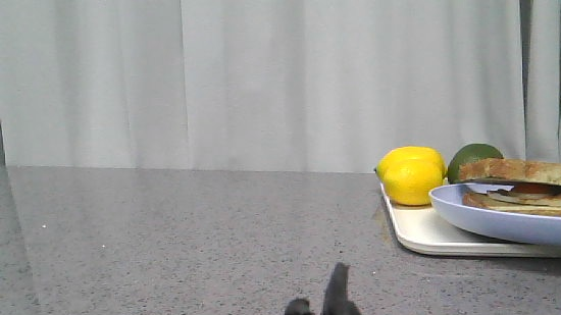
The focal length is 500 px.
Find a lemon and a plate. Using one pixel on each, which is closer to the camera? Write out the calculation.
Lemon: pixel (409, 178), depth ~ 57.7 cm
Plate: pixel (522, 228), depth ~ 41.0 cm
Comparison: 41.0 < 57.7
Closer to the camera: plate
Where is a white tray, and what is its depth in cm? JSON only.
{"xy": [422, 231], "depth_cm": 51.3}
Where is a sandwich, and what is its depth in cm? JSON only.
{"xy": [547, 189], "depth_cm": 49.0}
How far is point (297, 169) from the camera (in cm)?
79.3
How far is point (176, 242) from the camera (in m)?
0.483
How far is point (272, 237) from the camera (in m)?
0.502
